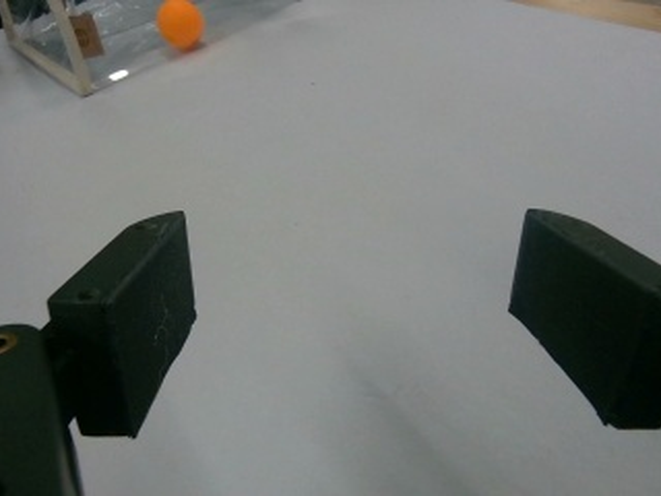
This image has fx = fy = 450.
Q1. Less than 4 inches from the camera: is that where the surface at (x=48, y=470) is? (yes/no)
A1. yes

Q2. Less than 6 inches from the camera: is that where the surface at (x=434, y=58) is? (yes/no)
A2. no

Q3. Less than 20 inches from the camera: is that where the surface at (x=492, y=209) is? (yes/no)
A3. yes

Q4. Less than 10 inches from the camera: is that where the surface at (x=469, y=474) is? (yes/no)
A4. yes

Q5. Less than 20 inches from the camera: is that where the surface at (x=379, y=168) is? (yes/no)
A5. yes

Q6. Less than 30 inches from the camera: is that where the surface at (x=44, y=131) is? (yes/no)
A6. yes

